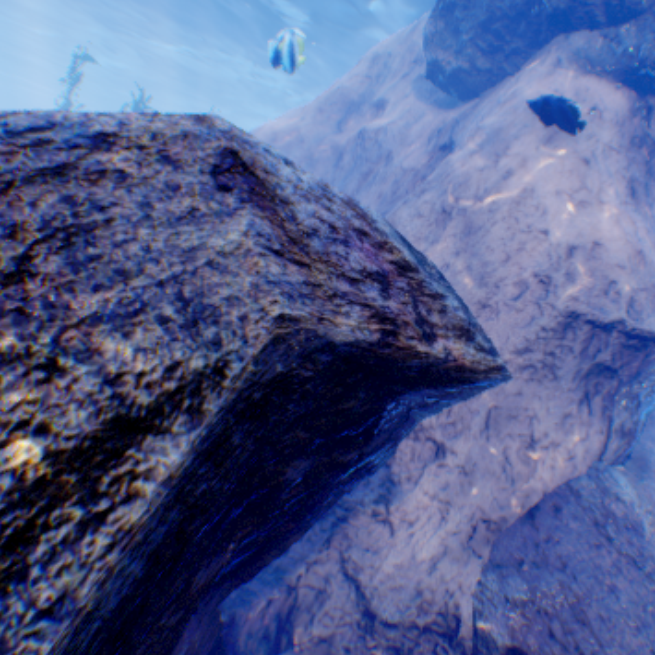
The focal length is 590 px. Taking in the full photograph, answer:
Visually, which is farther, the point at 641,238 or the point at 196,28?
the point at 196,28

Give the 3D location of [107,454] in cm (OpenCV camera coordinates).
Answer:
(-51, 30, 155)

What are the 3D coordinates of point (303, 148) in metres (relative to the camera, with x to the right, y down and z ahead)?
(-0.41, -3.74, 12.33)

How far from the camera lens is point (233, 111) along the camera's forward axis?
1720 inches

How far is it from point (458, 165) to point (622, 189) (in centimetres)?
210

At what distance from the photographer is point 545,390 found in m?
5.91

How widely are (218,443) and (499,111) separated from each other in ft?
23.3

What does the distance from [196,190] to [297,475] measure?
142 centimetres

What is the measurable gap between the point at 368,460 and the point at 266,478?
40.1 inches

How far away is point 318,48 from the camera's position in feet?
78.7

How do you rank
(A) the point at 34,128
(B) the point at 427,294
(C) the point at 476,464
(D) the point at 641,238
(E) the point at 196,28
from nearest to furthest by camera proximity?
1. (A) the point at 34,128
2. (B) the point at 427,294
3. (C) the point at 476,464
4. (D) the point at 641,238
5. (E) the point at 196,28

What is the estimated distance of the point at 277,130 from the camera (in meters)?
12.9

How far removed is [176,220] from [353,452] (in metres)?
1.68

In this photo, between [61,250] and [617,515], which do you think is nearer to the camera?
[61,250]

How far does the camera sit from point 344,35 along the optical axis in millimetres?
21628

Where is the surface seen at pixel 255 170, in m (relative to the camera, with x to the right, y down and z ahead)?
(-0.24, -0.57, 2.18)

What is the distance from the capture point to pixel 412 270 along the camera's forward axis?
2.59 meters

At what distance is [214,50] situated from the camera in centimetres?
2881

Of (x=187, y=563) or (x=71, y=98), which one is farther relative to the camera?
(x=71, y=98)

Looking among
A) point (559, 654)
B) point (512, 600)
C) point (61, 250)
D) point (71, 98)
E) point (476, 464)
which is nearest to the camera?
point (61, 250)

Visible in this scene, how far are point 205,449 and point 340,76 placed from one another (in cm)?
2796

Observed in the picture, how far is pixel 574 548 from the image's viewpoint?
4991mm

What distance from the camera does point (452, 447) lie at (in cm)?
581
